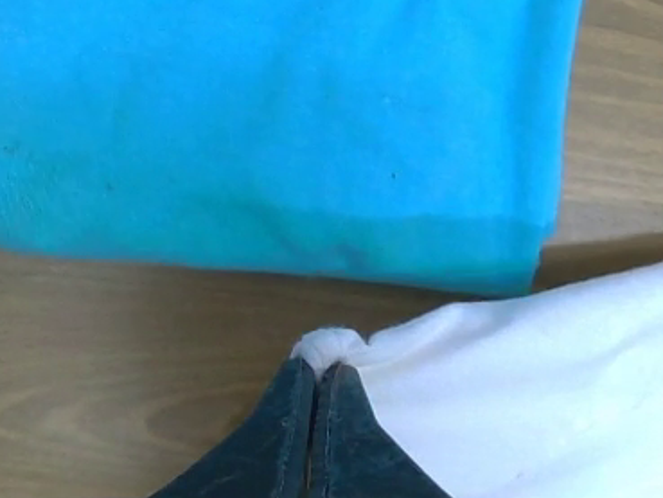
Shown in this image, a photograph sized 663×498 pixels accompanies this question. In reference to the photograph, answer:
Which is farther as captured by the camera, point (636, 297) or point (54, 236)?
point (636, 297)

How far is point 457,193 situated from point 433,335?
0.046 meters

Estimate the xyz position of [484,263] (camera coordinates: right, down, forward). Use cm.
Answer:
(4.9, 0.5, 22.3)

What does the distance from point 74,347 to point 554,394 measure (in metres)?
0.162

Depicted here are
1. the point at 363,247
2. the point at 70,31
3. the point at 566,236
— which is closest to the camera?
the point at 70,31

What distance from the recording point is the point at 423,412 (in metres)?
0.227

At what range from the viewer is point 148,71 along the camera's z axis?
192 mm

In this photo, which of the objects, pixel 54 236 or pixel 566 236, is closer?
pixel 54 236

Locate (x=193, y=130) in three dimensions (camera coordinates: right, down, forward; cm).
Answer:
(-3.7, -3.2, 19.4)

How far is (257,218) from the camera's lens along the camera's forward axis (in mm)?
201

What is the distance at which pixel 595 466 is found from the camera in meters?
0.253

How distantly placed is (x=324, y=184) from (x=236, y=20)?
50mm

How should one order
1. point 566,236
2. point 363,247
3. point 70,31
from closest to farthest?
point 70,31 → point 363,247 → point 566,236

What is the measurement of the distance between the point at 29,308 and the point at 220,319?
0.186ft

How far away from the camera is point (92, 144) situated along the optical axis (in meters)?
0.189

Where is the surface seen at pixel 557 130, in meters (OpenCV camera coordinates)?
(0.070, -0.036, 0.217)

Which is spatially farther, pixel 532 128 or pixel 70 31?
pixel 532 128

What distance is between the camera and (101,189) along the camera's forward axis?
0.191 meters

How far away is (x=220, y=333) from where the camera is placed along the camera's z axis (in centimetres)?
22.3

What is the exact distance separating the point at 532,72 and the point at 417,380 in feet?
0.335

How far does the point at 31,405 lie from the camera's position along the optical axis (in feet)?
0.703

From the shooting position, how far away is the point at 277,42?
0.199 meters

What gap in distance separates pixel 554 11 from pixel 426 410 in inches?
5.08
